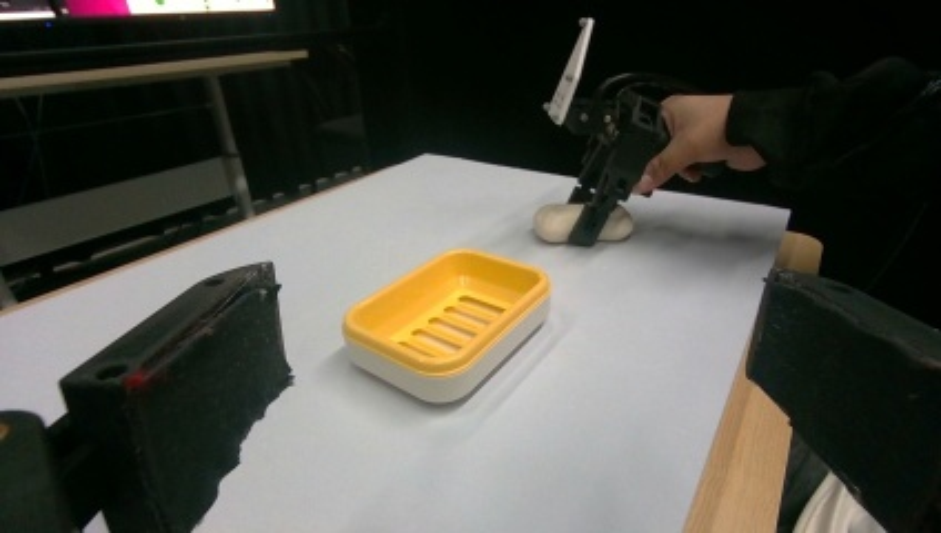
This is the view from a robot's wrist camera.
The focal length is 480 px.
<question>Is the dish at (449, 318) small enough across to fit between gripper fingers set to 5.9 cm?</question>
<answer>No.</answer>
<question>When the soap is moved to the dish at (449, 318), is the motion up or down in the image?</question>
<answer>Down.</answer>
